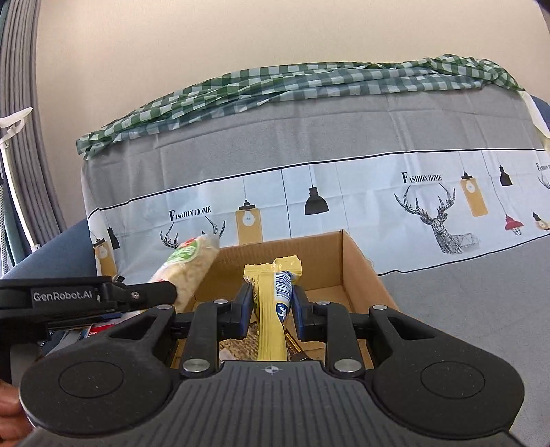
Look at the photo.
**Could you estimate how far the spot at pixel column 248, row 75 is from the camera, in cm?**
69.9 centimeters.

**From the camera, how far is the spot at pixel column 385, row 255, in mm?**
525 millimeters.

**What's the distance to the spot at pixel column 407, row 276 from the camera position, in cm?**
44.5 centimeters.

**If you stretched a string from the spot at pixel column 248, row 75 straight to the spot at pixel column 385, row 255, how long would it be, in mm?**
657 millimeters.

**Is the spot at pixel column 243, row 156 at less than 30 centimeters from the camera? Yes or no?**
No.

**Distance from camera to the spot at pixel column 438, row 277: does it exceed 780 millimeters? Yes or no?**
No.

